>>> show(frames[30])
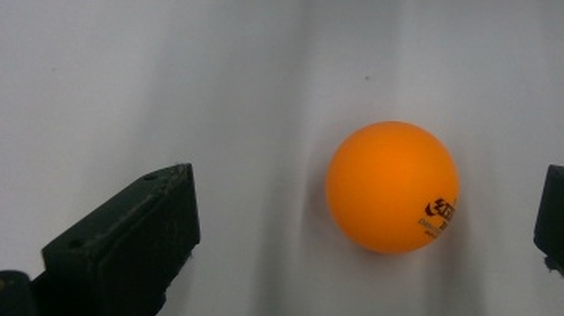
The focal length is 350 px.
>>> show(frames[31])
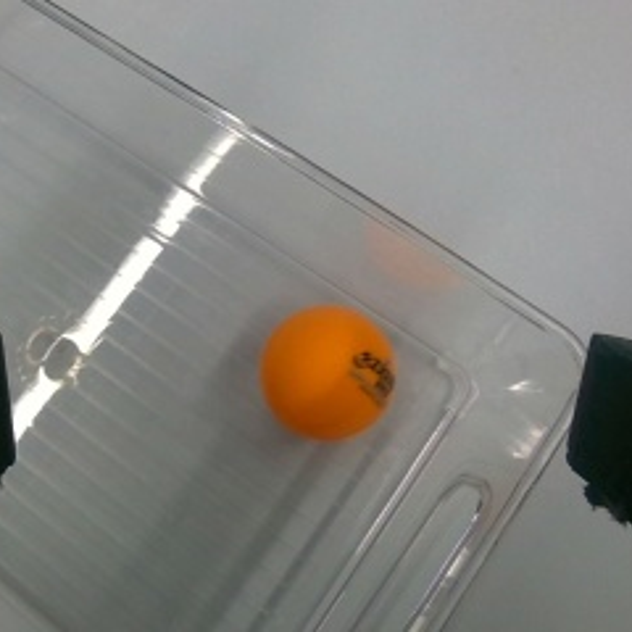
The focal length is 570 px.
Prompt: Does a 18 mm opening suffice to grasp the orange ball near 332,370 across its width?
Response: nope

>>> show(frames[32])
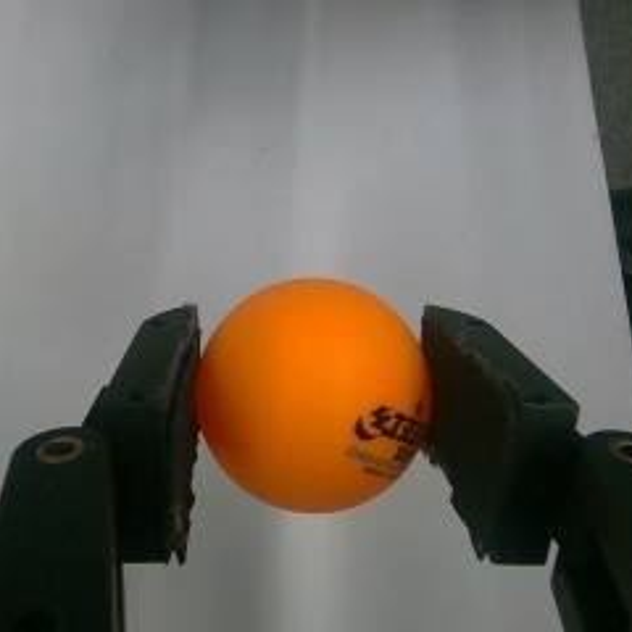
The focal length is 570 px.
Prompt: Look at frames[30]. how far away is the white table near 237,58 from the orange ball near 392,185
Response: 95 mm

